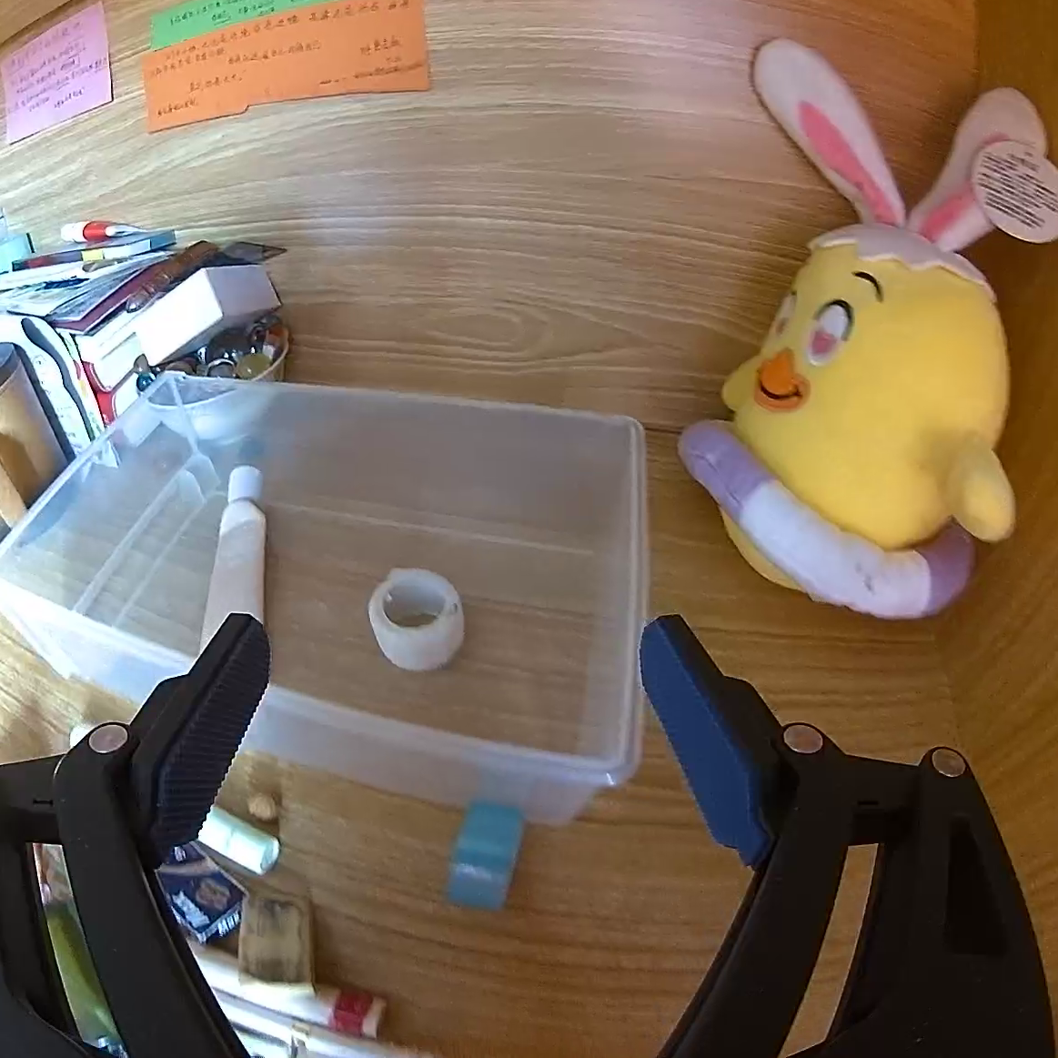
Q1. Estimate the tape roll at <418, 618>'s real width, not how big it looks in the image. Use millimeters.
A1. Around 38 mm

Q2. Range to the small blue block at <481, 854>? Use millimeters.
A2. Around 141 mm

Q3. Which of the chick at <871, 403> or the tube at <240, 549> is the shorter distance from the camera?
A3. The chick

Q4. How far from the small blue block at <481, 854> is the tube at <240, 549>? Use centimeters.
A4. Around 18.5 cm

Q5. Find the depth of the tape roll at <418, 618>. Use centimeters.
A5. Around 23.3 cm

